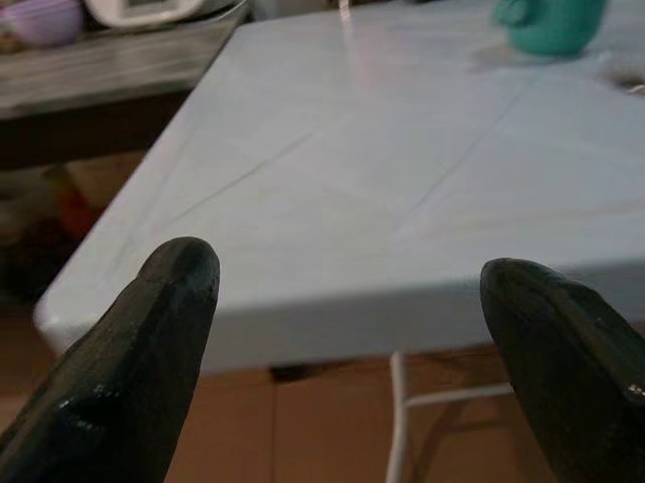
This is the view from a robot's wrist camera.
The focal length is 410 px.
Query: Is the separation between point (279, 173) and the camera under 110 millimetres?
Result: no
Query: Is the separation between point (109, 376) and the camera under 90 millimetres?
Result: yes
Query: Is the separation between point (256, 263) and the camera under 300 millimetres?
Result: yes
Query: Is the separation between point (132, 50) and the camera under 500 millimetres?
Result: no
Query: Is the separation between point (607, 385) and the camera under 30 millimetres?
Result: no
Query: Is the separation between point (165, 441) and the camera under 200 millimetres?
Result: yes
